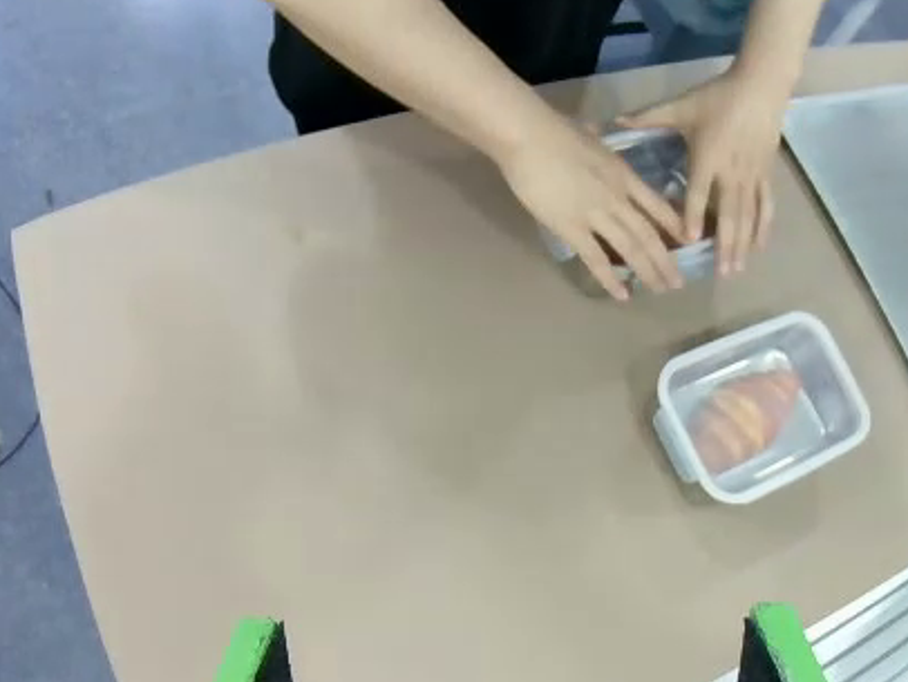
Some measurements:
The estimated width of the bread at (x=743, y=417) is 6.4 centimetres.
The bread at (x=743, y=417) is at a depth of 67.7 centimetres.
